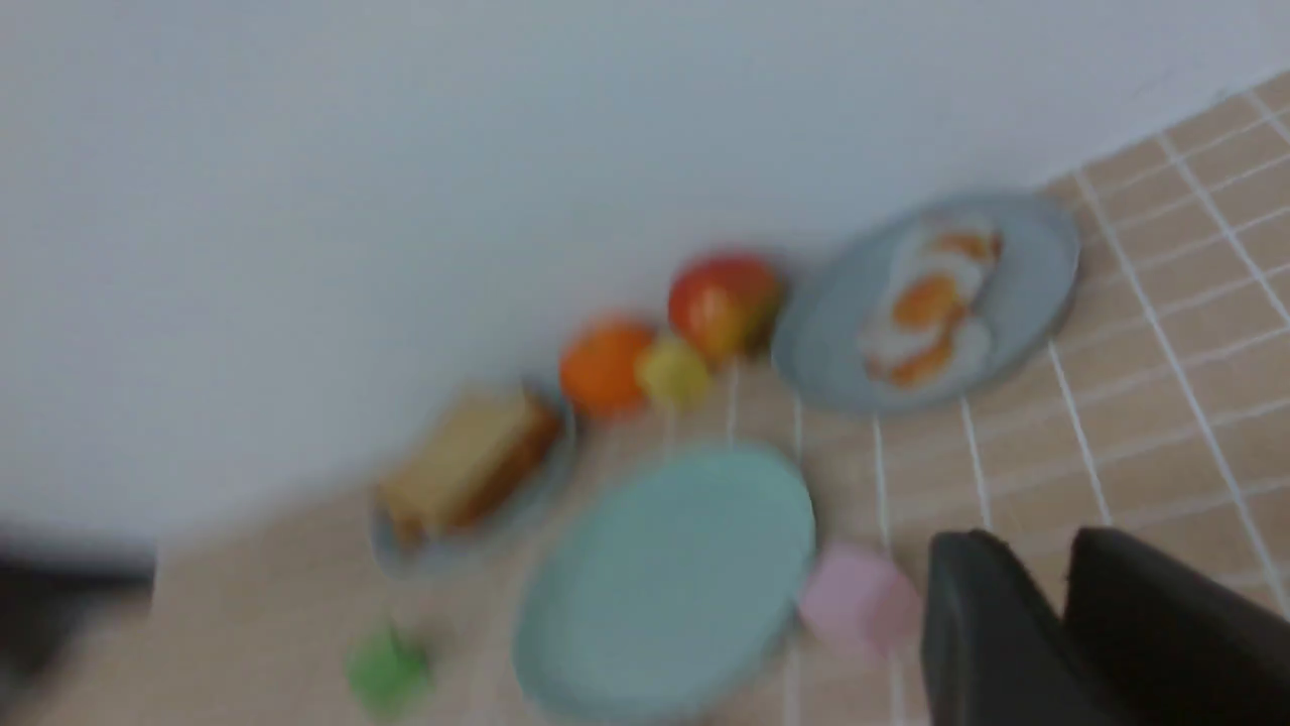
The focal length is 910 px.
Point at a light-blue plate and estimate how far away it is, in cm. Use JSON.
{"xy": [1023, 300], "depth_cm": 50.6}
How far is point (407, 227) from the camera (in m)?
0.642
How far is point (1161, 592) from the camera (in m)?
0.092
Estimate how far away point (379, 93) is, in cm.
56.6
